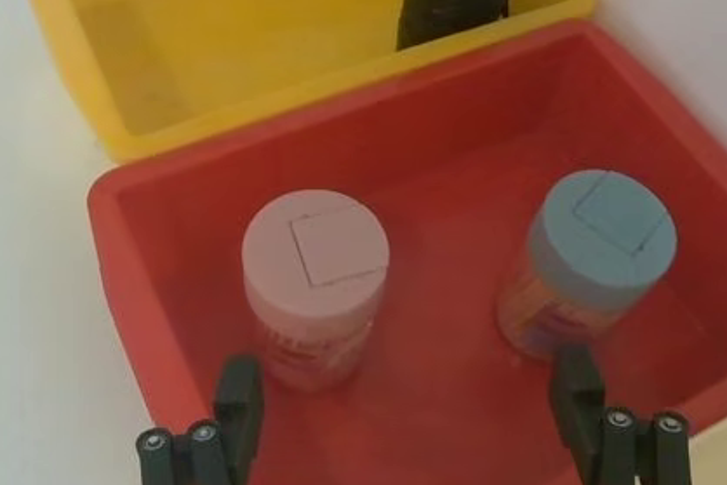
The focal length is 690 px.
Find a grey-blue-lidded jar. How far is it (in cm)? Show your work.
Pixel: (602, 239)
Opposite edges: (534, 220), (625, 311)
Apparent size = √((625 − 534)² + (311 − 220)²) = 129 px
Physical size ≈ 4.7 cm
Depth = focal length × physical size ÷ apparent size = 690 × 4.7 ÷ 129 = 25.1 cm
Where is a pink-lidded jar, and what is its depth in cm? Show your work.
Pixel: (315, 256)
Opposite edges: (246, 290), (383, 290)
Apparent size = 383 − 246 = 137 px
Physical size ≈ 4.5 cm
Depth = focal length × physical size ÷ apparent size = 690 × 4.5 ÷ 137 = 22.7 cm
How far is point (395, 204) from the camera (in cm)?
33.4
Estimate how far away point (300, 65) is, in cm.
37.7
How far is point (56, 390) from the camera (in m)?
0.278
